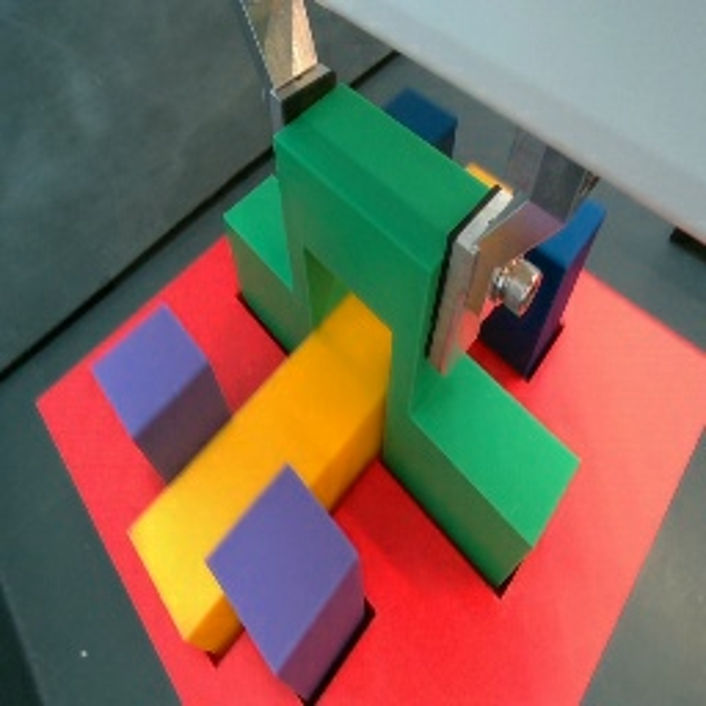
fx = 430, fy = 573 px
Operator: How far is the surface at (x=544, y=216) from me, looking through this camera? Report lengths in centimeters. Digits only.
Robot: 9.4
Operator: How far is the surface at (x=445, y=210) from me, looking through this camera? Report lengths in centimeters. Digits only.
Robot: 11.9
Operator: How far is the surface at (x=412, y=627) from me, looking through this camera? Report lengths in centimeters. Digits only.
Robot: 15.3
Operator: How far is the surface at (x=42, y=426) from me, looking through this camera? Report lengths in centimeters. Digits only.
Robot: 26.5
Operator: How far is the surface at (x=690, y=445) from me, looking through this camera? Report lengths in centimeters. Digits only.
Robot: 17.5
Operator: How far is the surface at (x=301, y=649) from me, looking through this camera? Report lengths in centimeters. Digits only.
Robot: 10.5
